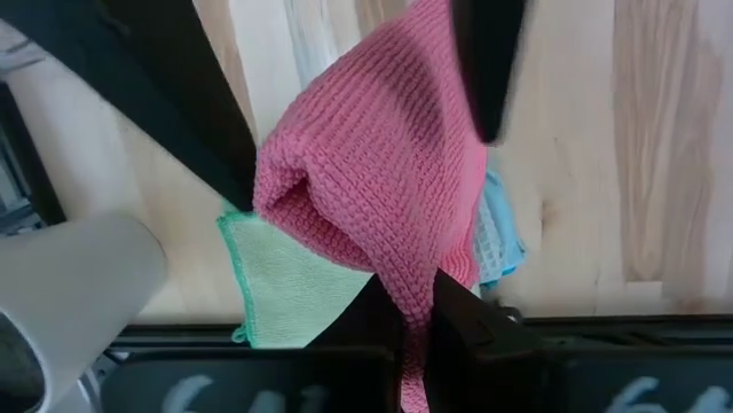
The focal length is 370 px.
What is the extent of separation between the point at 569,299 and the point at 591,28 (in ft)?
0.676

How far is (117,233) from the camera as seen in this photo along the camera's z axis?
331 mm

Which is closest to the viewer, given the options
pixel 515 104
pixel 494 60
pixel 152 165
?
pixel 494 60

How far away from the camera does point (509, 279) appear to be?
12.19 inches

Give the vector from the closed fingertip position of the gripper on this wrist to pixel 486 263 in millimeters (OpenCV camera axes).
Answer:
(76, 20, 164)

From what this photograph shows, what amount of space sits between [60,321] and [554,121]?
0.370 m

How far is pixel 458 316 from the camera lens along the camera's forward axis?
2.73 inches

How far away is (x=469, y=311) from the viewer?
0.071 metres

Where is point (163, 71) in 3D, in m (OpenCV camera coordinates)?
(-0.035, -0.023, 0.062)

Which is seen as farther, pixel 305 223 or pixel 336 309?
pixel 336 309

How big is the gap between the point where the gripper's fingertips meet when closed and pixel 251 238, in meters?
0.180

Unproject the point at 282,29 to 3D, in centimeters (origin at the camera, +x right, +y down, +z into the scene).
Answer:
(-6.5, -13.4, 27.3)

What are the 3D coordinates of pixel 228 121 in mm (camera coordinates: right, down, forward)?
(-29, -18, 76)

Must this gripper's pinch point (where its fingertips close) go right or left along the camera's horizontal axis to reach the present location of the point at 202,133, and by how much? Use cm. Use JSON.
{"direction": "left", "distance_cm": 4.1}

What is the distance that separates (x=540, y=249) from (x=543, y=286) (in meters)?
0.034

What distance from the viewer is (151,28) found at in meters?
0.063

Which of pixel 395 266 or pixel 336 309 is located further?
pixel 336 309

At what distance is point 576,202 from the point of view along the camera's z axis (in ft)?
0.917

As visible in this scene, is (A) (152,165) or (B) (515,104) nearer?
(B) (515,104)

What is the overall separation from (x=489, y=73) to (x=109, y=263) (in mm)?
345

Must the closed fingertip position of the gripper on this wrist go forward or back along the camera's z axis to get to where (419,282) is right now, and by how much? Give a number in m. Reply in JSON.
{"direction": "back", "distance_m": 0.031}

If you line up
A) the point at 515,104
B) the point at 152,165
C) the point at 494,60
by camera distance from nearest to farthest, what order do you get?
the point at 494,60 → the point at 515,104 → the point at 152,165

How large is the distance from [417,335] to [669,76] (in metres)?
0.275

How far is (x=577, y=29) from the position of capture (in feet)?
0.793

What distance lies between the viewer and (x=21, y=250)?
266mm

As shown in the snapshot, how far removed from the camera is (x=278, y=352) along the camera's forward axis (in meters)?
0.036

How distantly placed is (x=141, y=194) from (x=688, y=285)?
18.53 inches
